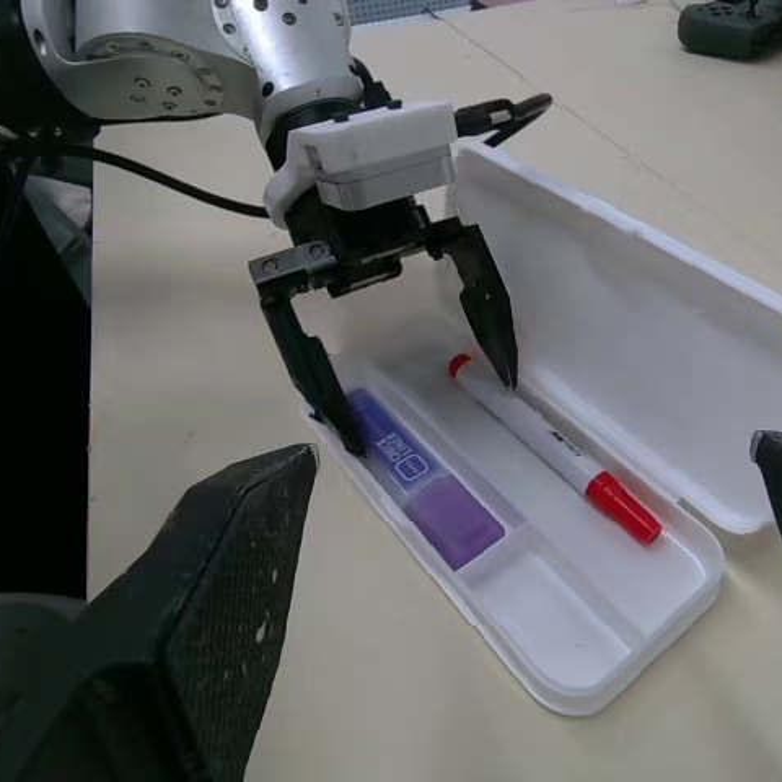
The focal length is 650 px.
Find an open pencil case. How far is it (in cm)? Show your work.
Position in the image: (730, 367)
Endpoints: (453, 602), (678, 241)
Apparent size = √((678 - 453)² + (602 - 241)²) = 425 px
Real size ≈ 15.5 cm
Depth = focal length · real size / apparent size = 650 · 15.5 / 425 = 23.7 cm
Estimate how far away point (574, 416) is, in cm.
28.9
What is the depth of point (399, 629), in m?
0.235
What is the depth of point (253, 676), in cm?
7.5
